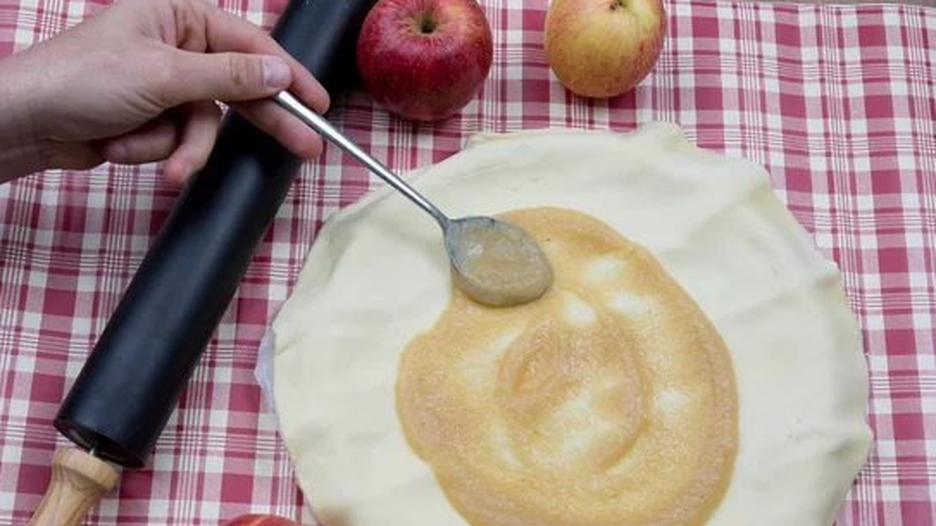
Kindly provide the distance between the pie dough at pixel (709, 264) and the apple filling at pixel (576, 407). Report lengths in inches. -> 4.4 inches
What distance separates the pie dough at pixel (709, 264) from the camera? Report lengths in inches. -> 34.5 inches
